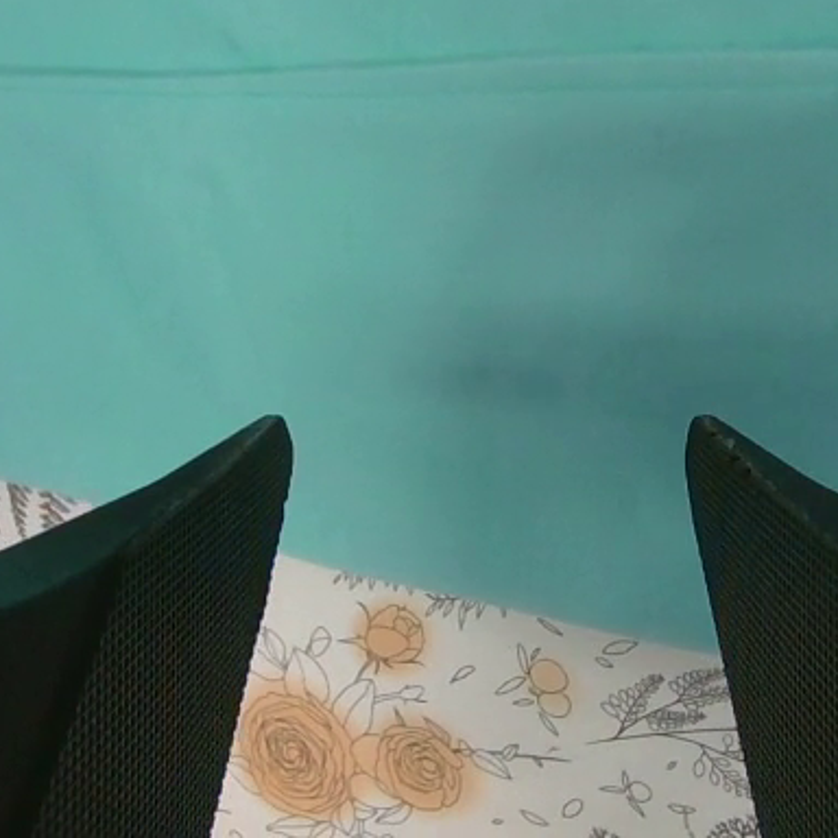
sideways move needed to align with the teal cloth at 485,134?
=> Left 0.1cm.
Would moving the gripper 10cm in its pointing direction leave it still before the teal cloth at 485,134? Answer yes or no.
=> No.
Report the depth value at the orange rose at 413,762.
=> Approx. 24.0cm.
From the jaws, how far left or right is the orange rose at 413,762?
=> Left 2.1cm.
